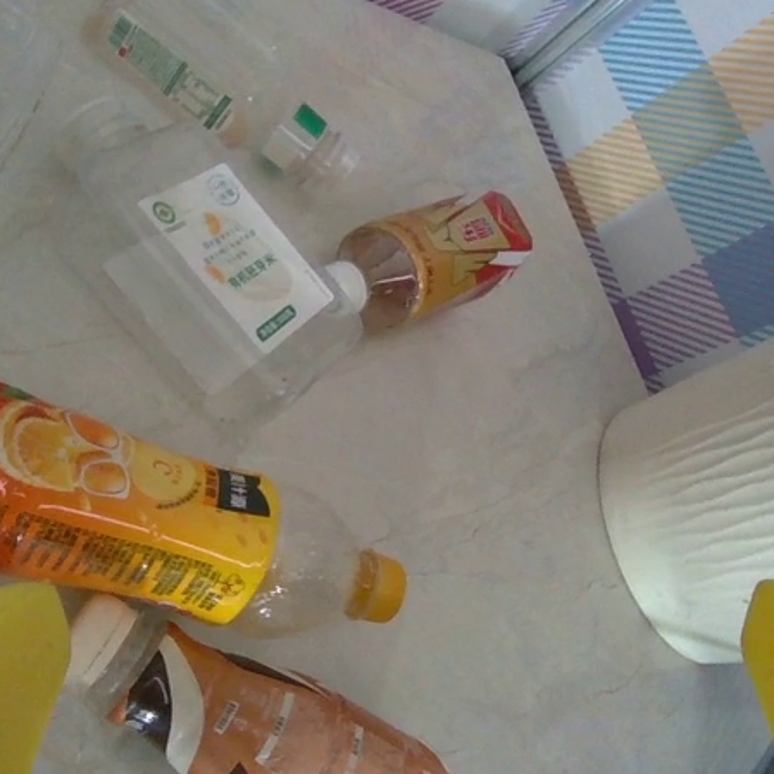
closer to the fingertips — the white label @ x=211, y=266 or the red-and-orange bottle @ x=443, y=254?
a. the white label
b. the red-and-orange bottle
a. the white label
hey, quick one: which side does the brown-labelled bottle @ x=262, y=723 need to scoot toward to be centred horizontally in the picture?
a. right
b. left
a. right
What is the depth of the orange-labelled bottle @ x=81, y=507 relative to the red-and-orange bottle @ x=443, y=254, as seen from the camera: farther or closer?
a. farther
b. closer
b. closer
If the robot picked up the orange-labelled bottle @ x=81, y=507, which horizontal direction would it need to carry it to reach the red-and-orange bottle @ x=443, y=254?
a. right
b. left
a. right
